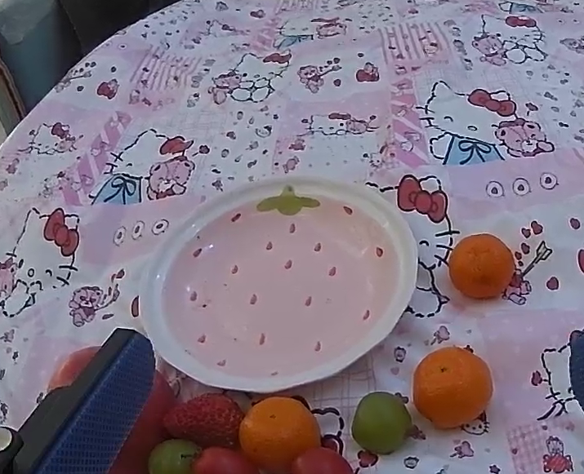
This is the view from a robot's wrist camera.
The range from the camera to the pink strawberry-pattern plate at (188, 251) is 398 mm.
The depth of the surface at (429, 358) is 262 mm.
The surface at (236, 93) sits 581 mm from the camera.
The distance between the lens and the surface at (475, 90) is 474 mm.
From where the picture was taken, the surface at (3, 263) is about 427 mm away.
Depth-wise, the surface at (122, 19) exceeds the surface at (164, 387) by 593 mm.
